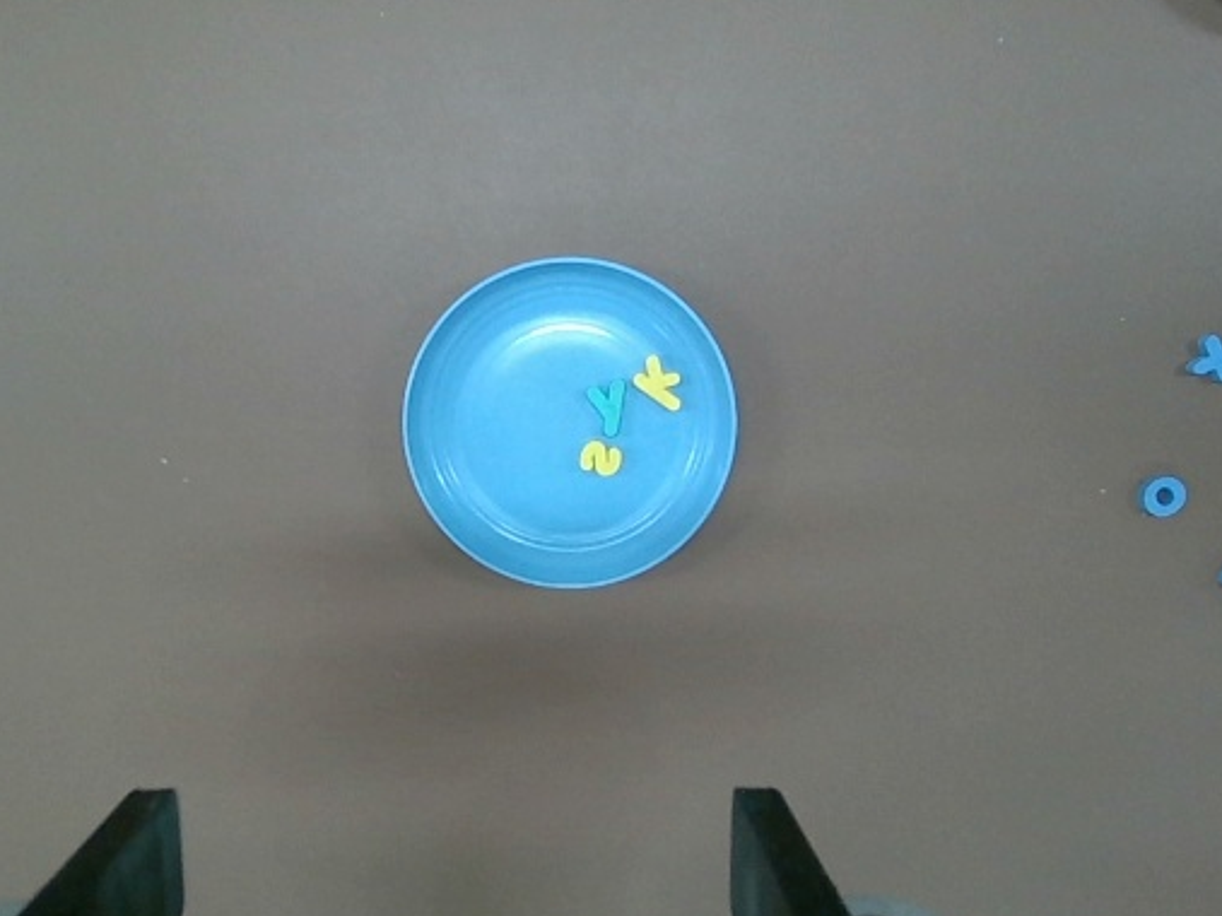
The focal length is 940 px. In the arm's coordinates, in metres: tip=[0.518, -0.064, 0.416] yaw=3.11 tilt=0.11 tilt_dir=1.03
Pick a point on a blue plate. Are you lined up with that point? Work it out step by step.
Blue plate: at (555, 464)
Spot straight below the gripper: (539, 431)
Gap right in the image ≈ 0.010 m
Gap up in the image ≈ -0.020 m
Image right, in the arm's axes = (cos(yaw), sin(yaw)) = (cos(3.11), sin(3.11)) = (-1.000, 0.032)
Image up, in the arm's axes = (-sin(yaw), cos(yaw)) = (-0.032, -1.000)
Move = gap right × image right + gap up × image up = 0.010 × (-1.000, 0.032) + (-0.020) × (-0.032, -1.000) = (-0.009, 0.020) m
New position = tip + move = (0.518, -0.064) + (-0.009, 0.020) = (0.509, -0.044) m
Length of the move = √((-0.009)² + 0.020²) = 0.022 m
Lined up (within 0.02 m)? 0.022 ≥ 0.02, so no
